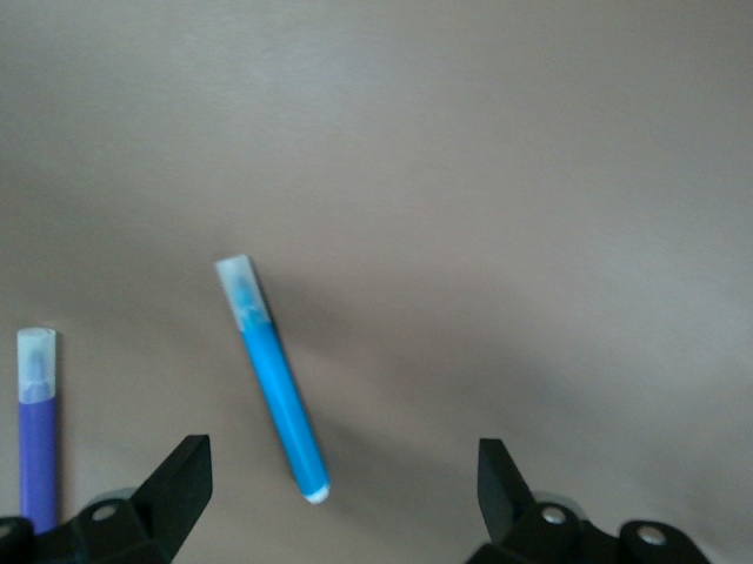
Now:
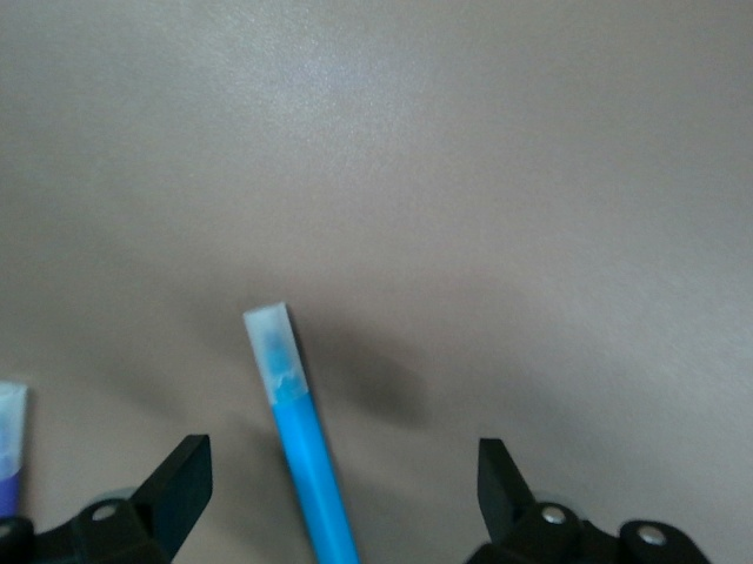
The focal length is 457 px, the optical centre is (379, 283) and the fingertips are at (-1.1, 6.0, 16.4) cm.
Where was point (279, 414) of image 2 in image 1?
[247, 338]
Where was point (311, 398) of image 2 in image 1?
[273, 328]
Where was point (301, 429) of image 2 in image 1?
[265, 350]
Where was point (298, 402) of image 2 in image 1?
[261, 329]
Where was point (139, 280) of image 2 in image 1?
[136, 242]
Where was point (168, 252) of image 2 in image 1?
[157, 219]
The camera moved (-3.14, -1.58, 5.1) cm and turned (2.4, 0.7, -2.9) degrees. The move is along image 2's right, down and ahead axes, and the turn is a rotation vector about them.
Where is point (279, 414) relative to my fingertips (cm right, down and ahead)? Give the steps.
Match in image 1: (247, 338)
Lens distortion: small
Without the rotation = (247, 338) rotated by (-2.4, -0.7, 2.9) degrees = (237, 351)
Disparity in y = 351 − 414 = -63 px
Pixels from centre = 351 − 283 = 68 px
Depth = (focal length × move down − pixels from centre × move ahead) ÷ disparity = (457 × (-1.58) − 68 × 5.1) ÷ (-63) = (-722.06 − 346.8) ÷ (-63) = -1068.86 ÷ (-63) = 17.0 cm
Right of the camera = (x − centre x) × depth ÷ focal length = (279 − 379) × 17.0 ÷ 457 = -3.7 cm
Down from the camera = (y − centre y) × depth ÷ focal length = (414 − 283) × 17.0 ÷ 457 = 4.9 cm
Offset = (right, down, depth) − fingertips = (-3.7, 4.9, 17.0) − (-1.1, 6.0, 16.4) = (-2.6, -1.1, 0.6) cm
If I closed now, would that point be between the fingertips? maybe
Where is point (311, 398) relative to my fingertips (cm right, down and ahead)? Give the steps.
Match in image 1: (273, 328)
Lens distortion: small
Without the rotation = (273, 328) rotated by (-2.4, -0.7, 2.9) degrees = (264, 342)
Disparity in y = 342 − 398 = -56 px
Pixels from centre = 342 − 283 = 59 px
Depth = (focal length × move down − pixels from centre × move ahead) ÷ disparity = (457 × (-1.58) − 59 × 5.1) ÷ (-56) = (-722.06 − 300.9) ÷ (-56) = -1022.96 ÷ (-56) = 18.3 cm
Right of the camera = (x − centre x) × depth ÷ focal length = (311 − 379) × 18.3 ÷ 457 = -2.7 cm
Down from the camera = (y − centre y) × depth ÷ focal length = (398 − 283) × 18.3 ÷ 457 = 4.6 cm
Offset = (right, down, depth) − fingertips = (-2.7, 4.6, 18.3) − (-1.1, 6.0, 16.4) = (-1.6, -1.4, 1.9) cm
If I closed now, would that point be between the fingertips? no
